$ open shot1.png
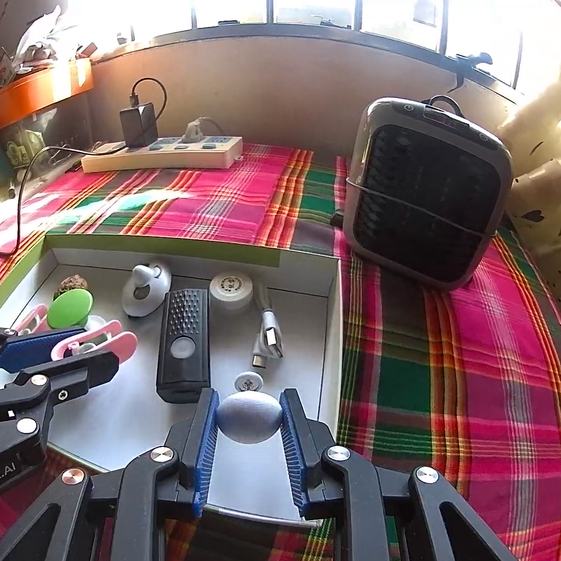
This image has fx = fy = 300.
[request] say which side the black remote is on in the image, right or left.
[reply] Left
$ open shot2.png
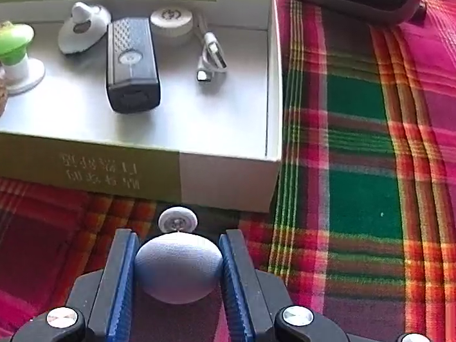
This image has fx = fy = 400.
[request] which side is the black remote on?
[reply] Left
